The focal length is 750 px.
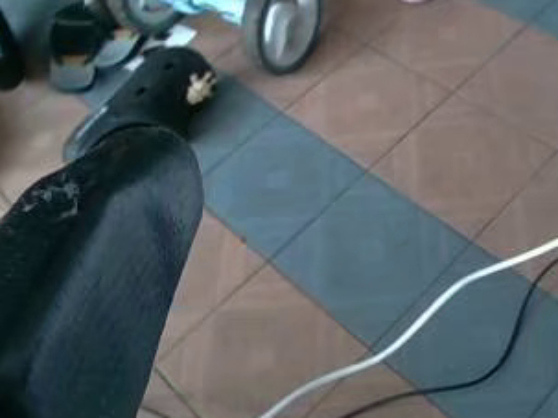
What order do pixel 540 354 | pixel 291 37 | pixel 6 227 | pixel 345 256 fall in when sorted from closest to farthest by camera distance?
pixel 6 227 < pixel 540 354 < pixel 345 256 < pixel 291 37

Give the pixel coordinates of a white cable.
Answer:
(393,347)

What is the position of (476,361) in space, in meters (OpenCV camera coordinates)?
(0.224, 0.174, 0.844)

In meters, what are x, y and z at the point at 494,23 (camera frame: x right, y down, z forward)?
(0.332, -0.287, 1.101)

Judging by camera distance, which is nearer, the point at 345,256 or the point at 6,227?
the point at 6,227

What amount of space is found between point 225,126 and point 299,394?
42.8 centimetres

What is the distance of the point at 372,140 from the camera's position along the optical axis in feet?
3.417

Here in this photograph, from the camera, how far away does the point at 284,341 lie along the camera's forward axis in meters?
0.923

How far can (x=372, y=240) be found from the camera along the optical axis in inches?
37.86

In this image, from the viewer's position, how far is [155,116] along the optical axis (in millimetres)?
1076

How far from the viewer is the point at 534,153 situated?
961mm

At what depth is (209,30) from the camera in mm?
1246

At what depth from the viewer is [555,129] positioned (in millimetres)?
971

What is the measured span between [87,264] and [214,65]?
115.7 cm

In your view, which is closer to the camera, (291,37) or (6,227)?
(6,227)

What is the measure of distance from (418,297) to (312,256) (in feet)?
0.494

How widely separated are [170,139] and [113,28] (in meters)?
1.231

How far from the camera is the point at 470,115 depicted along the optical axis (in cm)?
102.0
